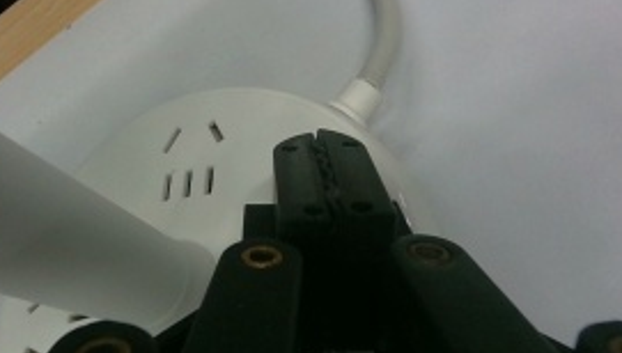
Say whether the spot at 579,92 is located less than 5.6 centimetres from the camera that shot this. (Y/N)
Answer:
N
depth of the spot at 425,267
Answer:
6.7 centimetres
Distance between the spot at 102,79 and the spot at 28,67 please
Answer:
5.4 centimetres
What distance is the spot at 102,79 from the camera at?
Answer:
20.5 centimetres
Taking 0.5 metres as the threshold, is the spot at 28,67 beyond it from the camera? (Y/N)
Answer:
N
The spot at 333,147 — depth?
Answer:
9.3 centimetres
